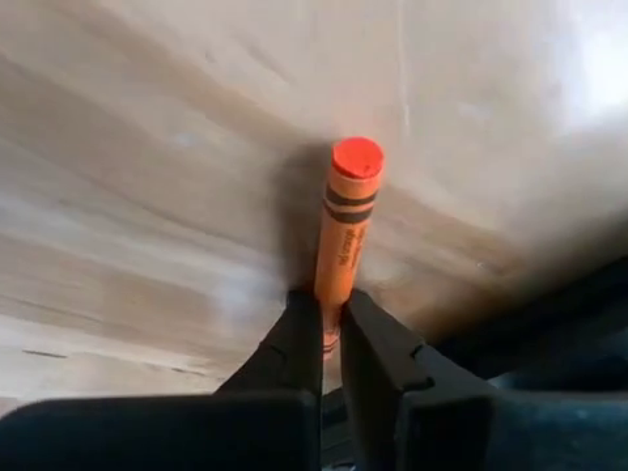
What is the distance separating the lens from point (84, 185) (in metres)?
0.072

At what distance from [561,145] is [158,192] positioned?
0.254ft

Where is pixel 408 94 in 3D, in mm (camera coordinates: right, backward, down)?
(15, -69, -23)

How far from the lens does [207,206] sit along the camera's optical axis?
8.1 cm

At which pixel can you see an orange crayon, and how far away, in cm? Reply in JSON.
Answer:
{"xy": [344, 223], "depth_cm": 7.8}

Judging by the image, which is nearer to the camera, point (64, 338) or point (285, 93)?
point (285, 93)

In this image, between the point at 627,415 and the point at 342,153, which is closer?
the point at 627,415

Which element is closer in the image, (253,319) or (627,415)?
(627,415)

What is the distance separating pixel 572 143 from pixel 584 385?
0.073 m

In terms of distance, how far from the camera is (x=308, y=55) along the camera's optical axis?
0.199 feet

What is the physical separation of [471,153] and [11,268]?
0.318 ft

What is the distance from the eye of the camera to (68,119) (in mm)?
62

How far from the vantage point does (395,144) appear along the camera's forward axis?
0.077 metres

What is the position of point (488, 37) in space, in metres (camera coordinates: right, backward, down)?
(0.026, -0.063, -0.029)

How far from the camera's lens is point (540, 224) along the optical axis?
0.104 m

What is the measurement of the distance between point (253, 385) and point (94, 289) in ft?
0.187

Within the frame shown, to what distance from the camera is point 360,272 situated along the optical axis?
0.356 feet

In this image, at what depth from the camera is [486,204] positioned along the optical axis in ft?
0.310
